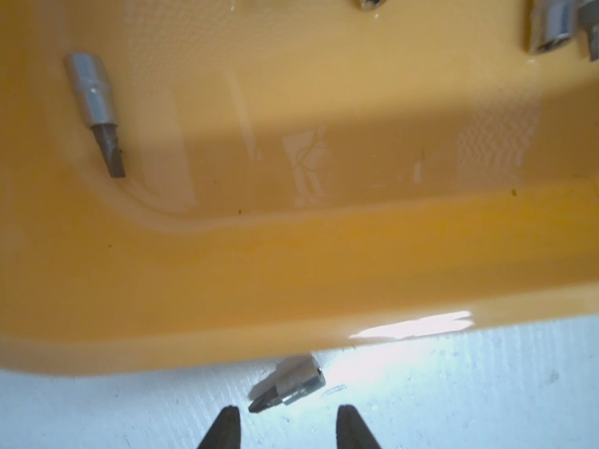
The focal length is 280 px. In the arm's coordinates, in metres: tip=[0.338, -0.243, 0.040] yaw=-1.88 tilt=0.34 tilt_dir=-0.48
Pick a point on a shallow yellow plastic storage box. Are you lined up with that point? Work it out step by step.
Shallow yellow plastic storage box: at (378, 172)
Where the gripper would land: (261, 368)
Error right in the image ≈ 0.045 m
Error up in the image ≈ 0.073 m
Image right, in the arm's axes = (cos(yaw), sin(yaw)) = (cos(-1.88), sin(-1.88)) = (-0.304, -0.953)
Image up, in the arm's axes = (-sin(yaw), cos(yaw)) = (0.953, -0.304)
Move = error right * image right + error up * image up = 0.045 * (-0.304, -0.953) + 0.073 * (0.953, -0.304) = (0.056, -0.065) m
New position = tip + move = (0.338, -0.243) + (0.056, -0.065) = (0.394, -0.308) m
Distance to move = sqrt(0.056^2 + (-0.065)^2) = 0.086 m
Lined up (within 0.02 m)? 0.086 >= 0.02, so no
